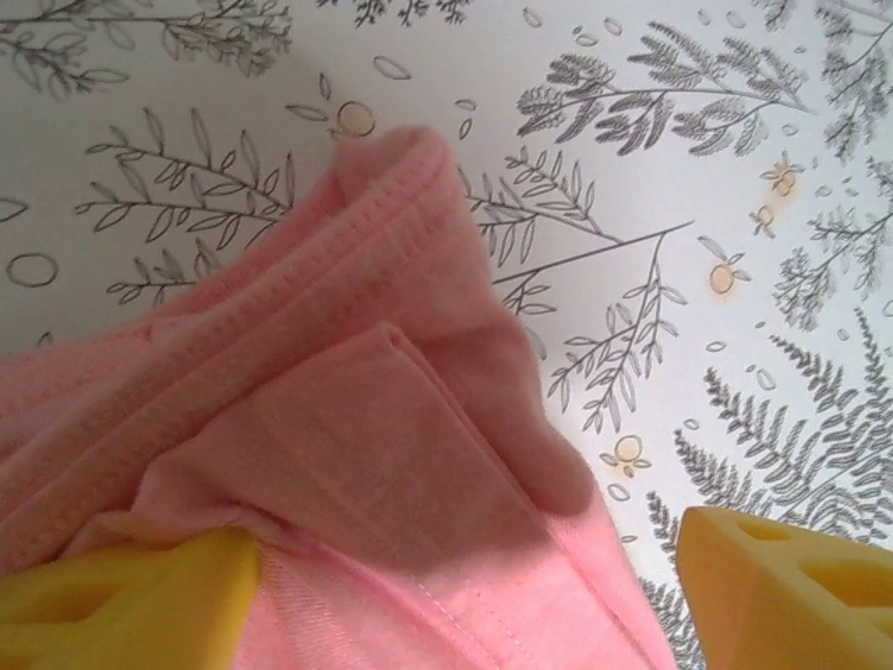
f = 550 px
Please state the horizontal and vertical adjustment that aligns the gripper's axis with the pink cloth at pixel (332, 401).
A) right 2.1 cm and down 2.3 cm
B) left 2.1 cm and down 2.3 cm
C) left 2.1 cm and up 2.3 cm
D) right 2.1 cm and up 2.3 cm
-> C
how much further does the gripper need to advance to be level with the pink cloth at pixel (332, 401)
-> 0.6 cm
